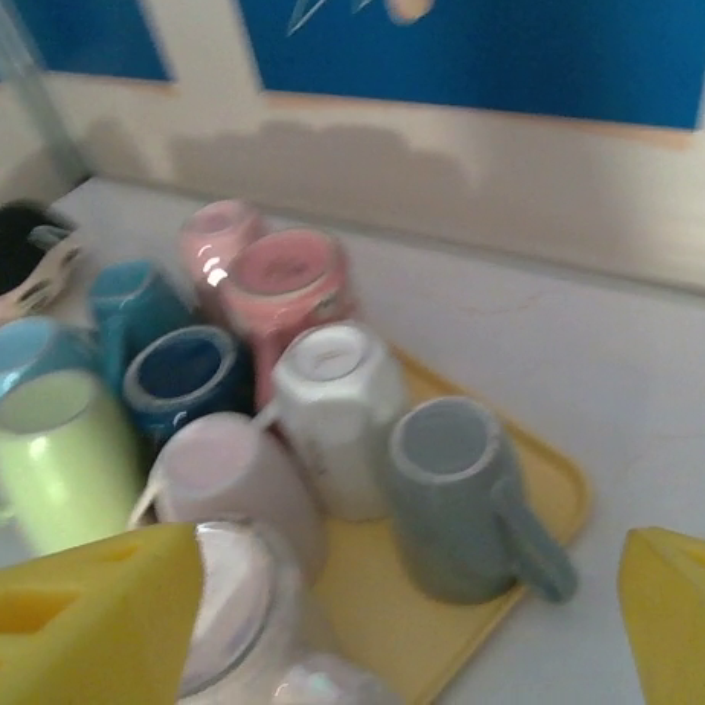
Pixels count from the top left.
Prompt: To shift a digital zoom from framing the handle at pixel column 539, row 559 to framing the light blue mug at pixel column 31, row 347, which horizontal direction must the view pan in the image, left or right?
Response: left

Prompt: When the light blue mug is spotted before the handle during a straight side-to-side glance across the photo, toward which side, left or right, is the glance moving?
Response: right

